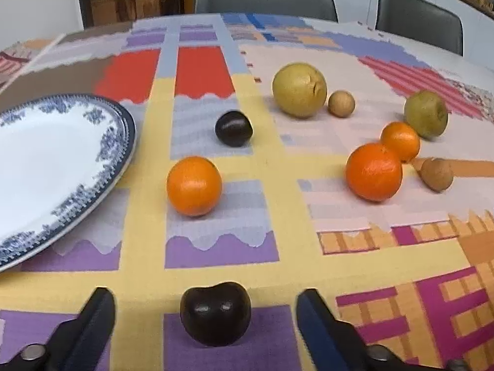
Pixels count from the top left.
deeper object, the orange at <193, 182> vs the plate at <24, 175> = The plate
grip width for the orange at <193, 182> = 0.030 m
